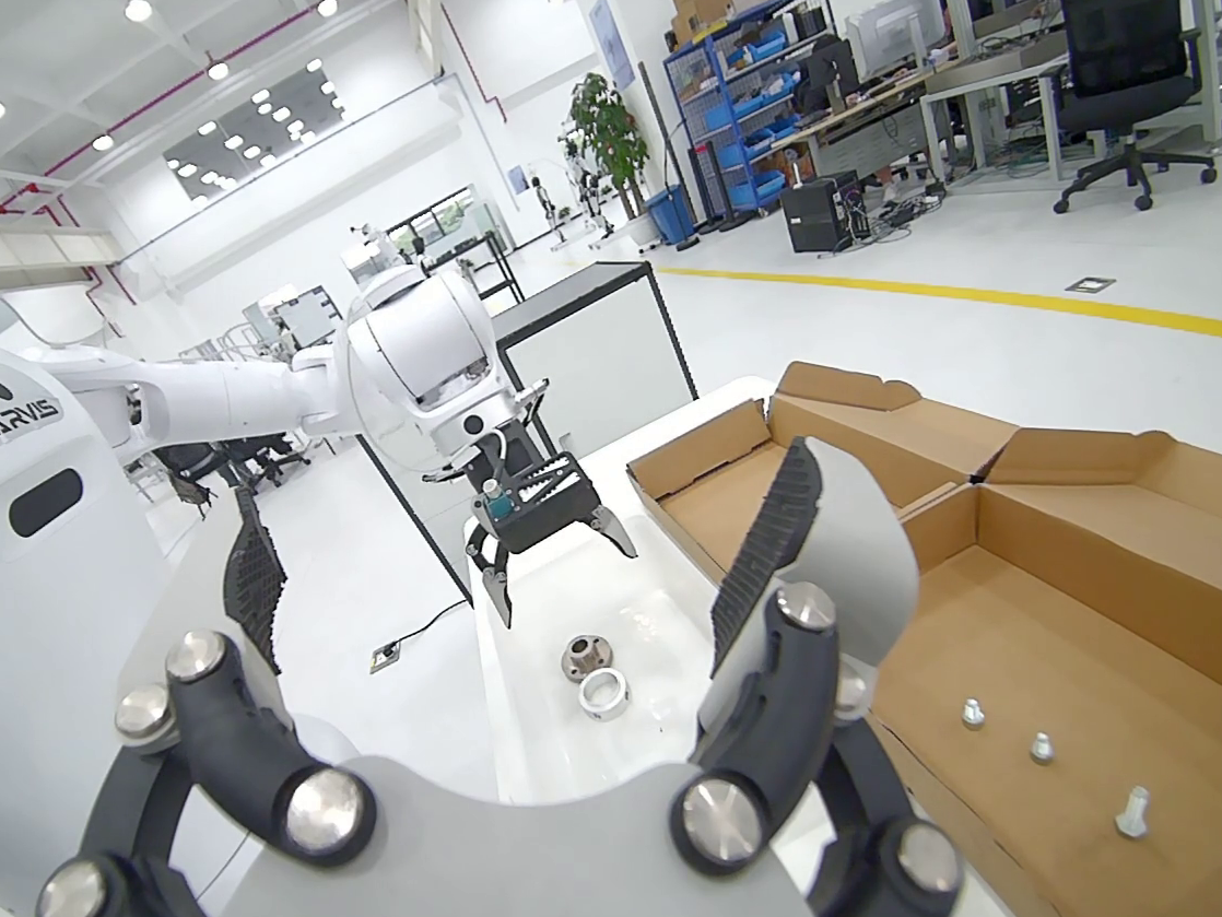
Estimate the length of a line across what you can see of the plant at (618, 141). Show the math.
Physical size ≈ 48.9 cm
Opposite edges: (592, 158), (638, 129)
Size in pixels = sqrt((638 - 592)^2 + (158 - 129)^2) = 54 px
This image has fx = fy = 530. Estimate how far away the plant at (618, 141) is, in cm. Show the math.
Distance from the camera = focal length * physical size / size in pixels = 530 * 48.9 / 54 = 479.9 cm
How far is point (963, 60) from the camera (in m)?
2.978
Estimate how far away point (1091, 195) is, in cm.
236.0
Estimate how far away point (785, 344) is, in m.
2.623
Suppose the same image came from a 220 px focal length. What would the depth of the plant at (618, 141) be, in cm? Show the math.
Distance from the camera = focal length * physical size / size in pixels = 220 * 48.9 / 54 = 199.2 cm
